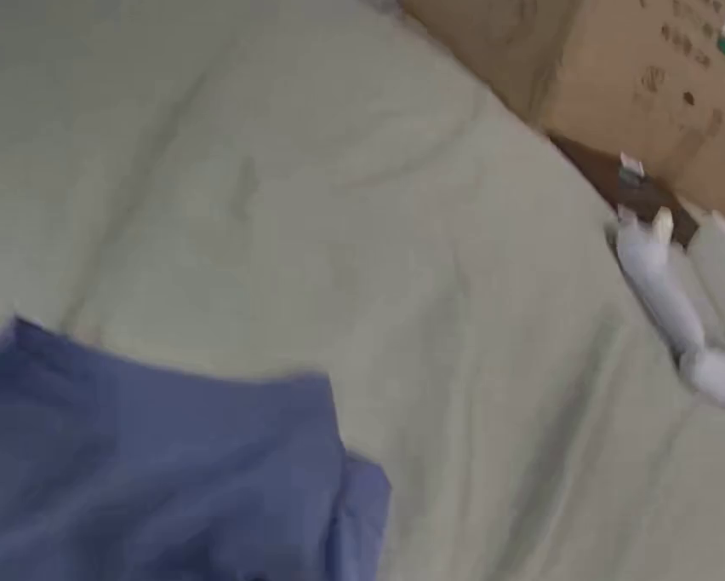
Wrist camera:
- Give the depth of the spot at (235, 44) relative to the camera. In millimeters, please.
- I'd estimate 541 millimeters.
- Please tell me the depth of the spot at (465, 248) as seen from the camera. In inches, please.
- I'd estimate 14.2 inches.
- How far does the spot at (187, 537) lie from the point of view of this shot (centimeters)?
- Maybe 16.0 centimeters.
